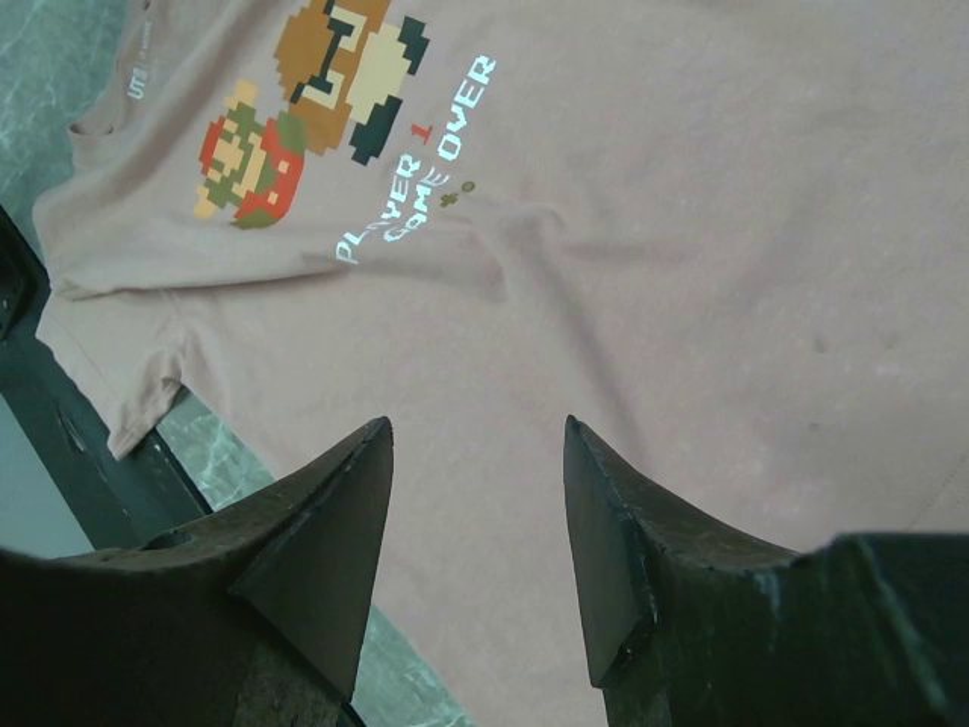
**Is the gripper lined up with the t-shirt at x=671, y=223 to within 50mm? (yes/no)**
no

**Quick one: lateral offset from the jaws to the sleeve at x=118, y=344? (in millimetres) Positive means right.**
-284

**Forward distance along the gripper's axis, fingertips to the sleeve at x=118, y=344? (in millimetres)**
214

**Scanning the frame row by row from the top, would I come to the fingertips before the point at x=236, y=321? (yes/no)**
no

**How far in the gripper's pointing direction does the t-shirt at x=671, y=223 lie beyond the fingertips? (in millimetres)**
132

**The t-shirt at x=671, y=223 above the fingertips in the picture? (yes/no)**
yes

